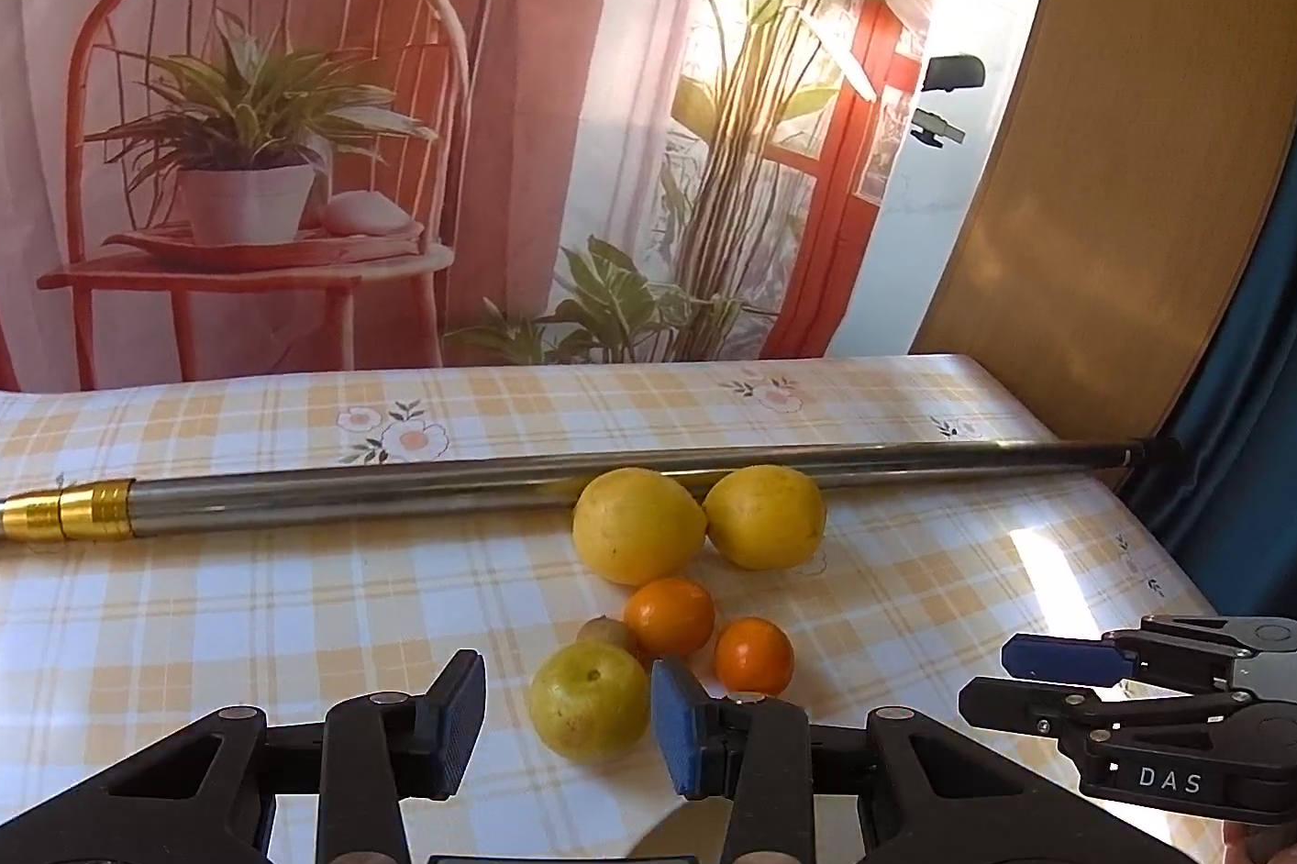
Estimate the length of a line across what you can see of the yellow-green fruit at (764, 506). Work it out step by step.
Actual span ≈ 5.2 cm
Endpoints: (762, 465), (769, 569)
Apparent span = √((769 - 762)² + (569 - 465)²) = 104 px
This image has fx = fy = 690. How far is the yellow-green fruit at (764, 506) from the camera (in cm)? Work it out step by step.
Depth = focal length · actual span / apparent span = 690 · 5.2 / 104 = 34.5 cm
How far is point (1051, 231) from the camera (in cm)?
53.3
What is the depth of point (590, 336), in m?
0.787
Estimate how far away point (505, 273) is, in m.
0.716
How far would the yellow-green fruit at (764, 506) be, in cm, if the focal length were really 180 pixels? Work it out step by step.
Depth = focal length · actual span / apparent span = 180 · 5.2 / 104 = 9.0 cm
